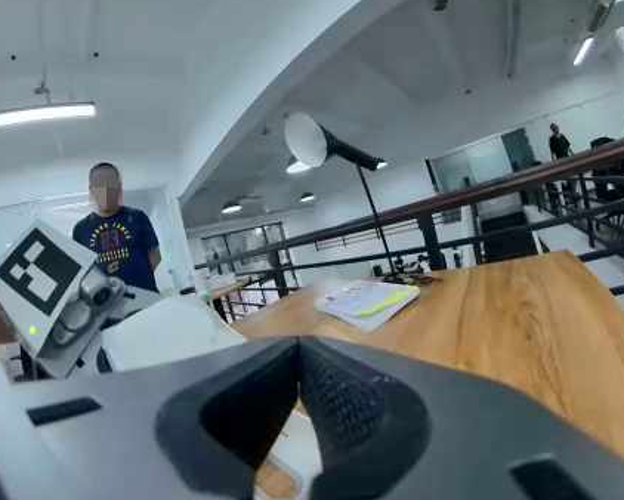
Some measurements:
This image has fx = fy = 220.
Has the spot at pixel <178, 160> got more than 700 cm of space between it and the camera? no
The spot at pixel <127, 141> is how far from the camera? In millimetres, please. 2563 mm
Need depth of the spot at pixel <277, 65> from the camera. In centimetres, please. 126.3 cm
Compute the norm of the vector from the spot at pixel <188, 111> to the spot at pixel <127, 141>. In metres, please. 1.205 m
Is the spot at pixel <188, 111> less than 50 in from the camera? no
